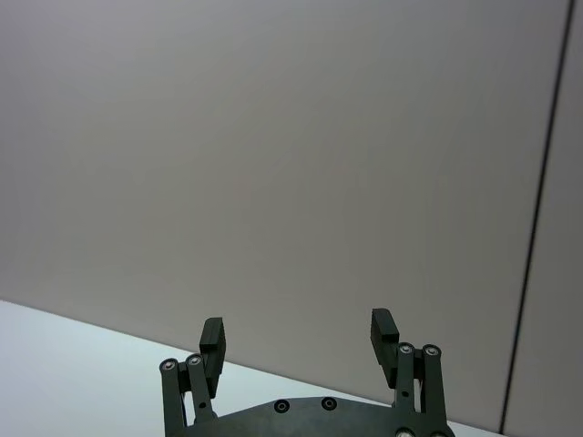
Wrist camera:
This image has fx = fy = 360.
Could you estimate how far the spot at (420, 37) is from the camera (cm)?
34.9 cm
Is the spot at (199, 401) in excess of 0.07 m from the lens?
yes
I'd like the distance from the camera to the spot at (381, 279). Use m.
0.419 m
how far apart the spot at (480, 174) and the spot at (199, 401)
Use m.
0.339 m
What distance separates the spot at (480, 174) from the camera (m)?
0.355 m
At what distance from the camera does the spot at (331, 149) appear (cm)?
40.7 cm
